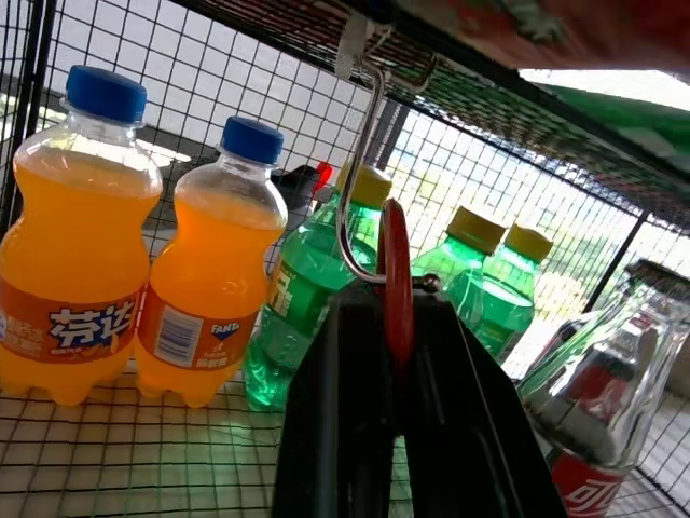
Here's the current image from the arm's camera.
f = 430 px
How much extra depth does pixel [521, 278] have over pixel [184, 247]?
It's 7.2 cm deeper.
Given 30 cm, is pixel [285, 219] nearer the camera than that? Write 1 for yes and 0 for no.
1
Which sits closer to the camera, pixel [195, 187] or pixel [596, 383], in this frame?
Pixel [596, 383] is the nearer one.
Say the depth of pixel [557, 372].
The camera is 16.2 cm from pixel [557, 372].
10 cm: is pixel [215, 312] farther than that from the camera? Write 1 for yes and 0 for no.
1
